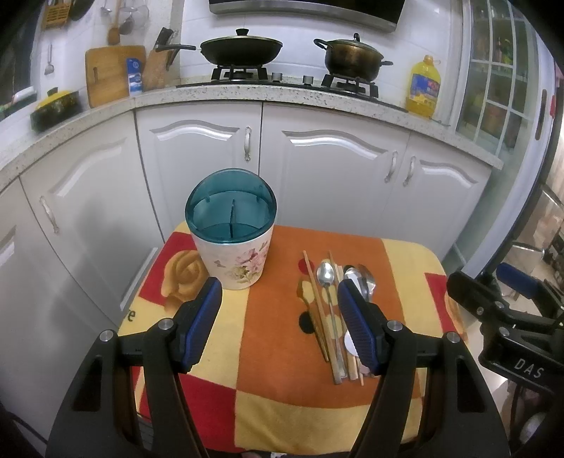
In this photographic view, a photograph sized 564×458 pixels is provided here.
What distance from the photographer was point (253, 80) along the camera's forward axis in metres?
0.684

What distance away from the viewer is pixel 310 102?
0.496 m

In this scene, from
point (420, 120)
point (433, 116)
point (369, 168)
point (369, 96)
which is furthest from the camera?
point (433, 116)

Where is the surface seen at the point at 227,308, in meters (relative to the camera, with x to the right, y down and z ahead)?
(-0.075, 0.113, 0.298)

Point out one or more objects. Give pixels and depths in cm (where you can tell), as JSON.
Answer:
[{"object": "small cloth-covered table", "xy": [275, 338], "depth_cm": 26.8}, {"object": "floral utensil holder", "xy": [233, 237]}, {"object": "metal spoon", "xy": [326, 278], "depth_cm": 34.2}]

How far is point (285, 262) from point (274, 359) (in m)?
0.171

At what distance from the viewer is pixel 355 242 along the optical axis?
43.1 centimetres

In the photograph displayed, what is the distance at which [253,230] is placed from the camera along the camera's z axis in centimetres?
28.1

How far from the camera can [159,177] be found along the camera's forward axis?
715 mm

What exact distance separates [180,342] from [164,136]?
2.410 ft

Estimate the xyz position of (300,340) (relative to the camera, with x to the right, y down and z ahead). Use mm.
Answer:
(29, 150, 268)

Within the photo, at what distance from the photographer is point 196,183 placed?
719 mm

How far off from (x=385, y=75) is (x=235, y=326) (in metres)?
1.243

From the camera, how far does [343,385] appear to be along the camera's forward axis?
218 millimetres

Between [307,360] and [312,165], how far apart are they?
0.544 m

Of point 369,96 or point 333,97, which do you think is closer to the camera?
point 333,97

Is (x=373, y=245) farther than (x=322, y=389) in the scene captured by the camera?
Yes

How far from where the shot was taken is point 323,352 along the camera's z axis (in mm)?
254
